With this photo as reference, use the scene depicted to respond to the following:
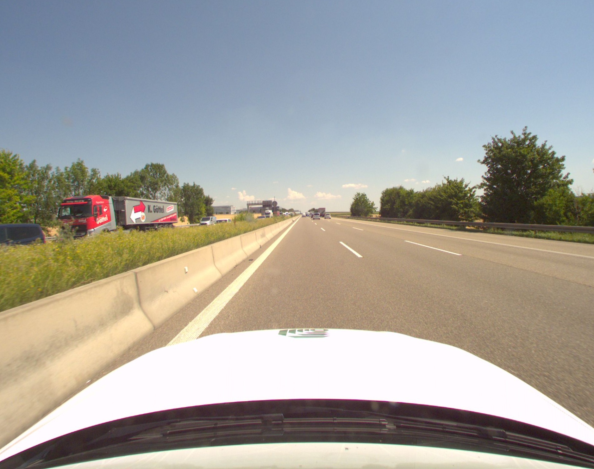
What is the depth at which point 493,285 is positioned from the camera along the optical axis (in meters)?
6.43

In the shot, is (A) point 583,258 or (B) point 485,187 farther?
(B) point 485,187

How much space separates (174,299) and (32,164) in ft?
110

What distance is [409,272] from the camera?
7942 mm

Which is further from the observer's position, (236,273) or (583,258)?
(583,258)

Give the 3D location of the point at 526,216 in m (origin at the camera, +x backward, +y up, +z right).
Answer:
(-22.74, 1.33, 17.12)

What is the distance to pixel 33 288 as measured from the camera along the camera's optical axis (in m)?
3.14

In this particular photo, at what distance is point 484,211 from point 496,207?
1.30 m

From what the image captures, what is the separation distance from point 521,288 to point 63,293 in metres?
7.39

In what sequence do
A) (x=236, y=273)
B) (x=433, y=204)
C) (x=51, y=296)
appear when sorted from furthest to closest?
(x=433, y=204)
(x=236, y=273)
(x=51, y=296)

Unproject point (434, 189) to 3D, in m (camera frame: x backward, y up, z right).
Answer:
(-39.80, 5.87, 18.06)

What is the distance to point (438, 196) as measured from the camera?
36550 mm

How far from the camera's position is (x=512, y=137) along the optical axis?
23159mm

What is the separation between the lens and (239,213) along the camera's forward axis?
21.6 m

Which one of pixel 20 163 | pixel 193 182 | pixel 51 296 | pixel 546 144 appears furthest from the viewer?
pixel 193 182

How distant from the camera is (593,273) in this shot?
7554 mm

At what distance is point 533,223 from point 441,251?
1462 cm

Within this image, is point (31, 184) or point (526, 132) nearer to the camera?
point (526, 132)

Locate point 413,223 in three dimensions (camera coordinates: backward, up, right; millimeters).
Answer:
(-38565, 1453, 14717)

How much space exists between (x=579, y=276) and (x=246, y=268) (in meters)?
8.24

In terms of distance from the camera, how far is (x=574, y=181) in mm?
23025

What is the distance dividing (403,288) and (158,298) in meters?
4.56

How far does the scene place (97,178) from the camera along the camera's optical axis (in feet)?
117
